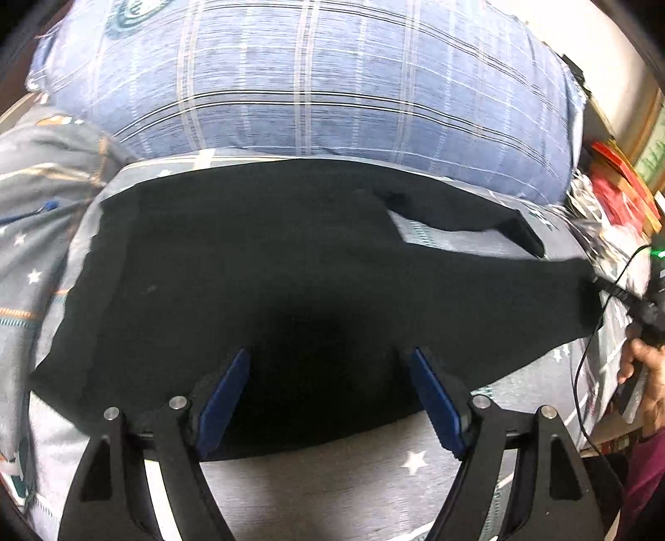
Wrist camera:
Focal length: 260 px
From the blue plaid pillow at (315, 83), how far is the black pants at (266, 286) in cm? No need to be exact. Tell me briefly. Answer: approx 29 centimetres
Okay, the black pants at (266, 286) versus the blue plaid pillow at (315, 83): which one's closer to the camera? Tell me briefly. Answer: the black pants
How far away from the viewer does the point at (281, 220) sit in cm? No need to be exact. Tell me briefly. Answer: I'd say 20 centimetres.
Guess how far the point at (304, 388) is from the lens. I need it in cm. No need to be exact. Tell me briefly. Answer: I'd say 14 centimetres.
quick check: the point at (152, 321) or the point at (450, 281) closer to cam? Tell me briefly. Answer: The point at (152, 321) is closest.
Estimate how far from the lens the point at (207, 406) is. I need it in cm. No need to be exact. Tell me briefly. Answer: The point at (207, 406) sits about 7 centimetres away.
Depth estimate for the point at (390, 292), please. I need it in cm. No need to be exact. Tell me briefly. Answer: 17 centimetres from the camera.
